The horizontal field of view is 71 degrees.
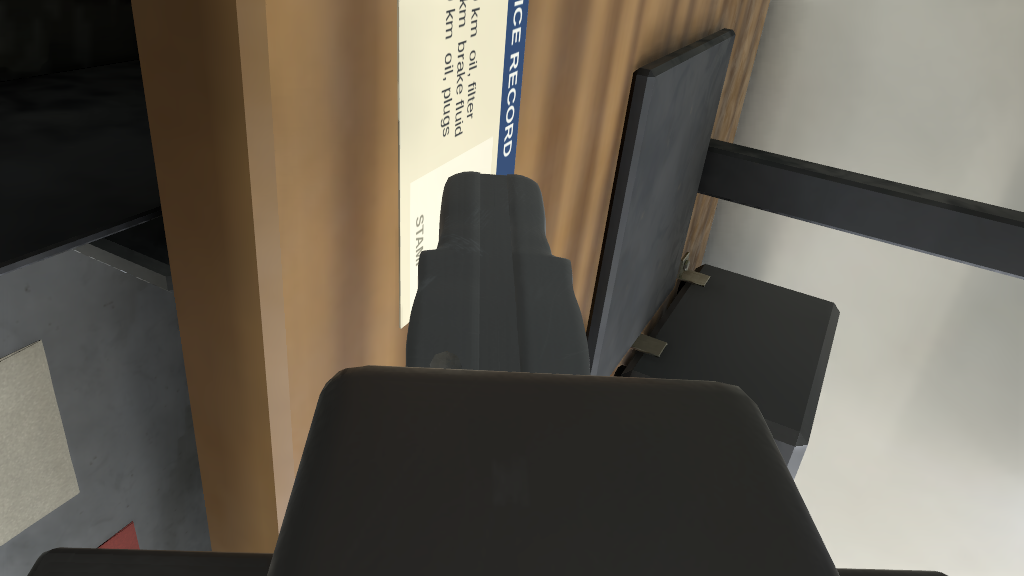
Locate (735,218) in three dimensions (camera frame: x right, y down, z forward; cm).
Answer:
(24.5, -7.6, 79.3)

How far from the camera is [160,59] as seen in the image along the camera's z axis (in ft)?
0.536

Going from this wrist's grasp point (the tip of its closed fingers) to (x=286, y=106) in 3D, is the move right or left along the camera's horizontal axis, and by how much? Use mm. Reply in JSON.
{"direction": "left", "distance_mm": 46}

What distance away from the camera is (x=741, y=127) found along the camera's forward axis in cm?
75.1

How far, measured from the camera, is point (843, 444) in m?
0.839

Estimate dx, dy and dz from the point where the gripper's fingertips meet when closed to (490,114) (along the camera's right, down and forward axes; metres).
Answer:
(-0.003, -0.041, 0.082)

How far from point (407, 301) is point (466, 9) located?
0.305 ft

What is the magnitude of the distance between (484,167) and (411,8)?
0.076m

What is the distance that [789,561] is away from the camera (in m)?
0.039

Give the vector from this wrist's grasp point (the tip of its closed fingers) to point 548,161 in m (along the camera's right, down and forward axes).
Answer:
(0.021, -0.036, 0.146)

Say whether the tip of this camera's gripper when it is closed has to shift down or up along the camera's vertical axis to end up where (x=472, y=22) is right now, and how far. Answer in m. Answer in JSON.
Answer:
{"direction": "up", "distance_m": 0.062}

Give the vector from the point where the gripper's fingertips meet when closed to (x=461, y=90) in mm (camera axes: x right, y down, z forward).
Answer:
(-11, -43, 60)

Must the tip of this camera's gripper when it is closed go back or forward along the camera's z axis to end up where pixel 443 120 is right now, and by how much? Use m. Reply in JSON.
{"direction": "forward", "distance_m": 0.056}

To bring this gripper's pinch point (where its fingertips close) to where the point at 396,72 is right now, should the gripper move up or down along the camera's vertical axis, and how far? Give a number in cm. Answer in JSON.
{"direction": "up", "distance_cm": 3.9}

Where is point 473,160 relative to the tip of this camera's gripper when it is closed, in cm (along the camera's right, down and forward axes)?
(-0.8, -2.5, 8.2)

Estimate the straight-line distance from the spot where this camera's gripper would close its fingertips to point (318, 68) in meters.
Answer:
0.051

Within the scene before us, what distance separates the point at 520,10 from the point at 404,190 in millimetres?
80

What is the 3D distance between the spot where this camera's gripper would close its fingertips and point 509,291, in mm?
51

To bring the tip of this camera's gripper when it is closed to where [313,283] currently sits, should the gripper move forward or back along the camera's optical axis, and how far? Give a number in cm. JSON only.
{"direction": "forward", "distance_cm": 2.4}

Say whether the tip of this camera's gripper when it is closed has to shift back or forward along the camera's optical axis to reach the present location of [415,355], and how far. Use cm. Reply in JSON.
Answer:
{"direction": "back", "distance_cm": 6.4}
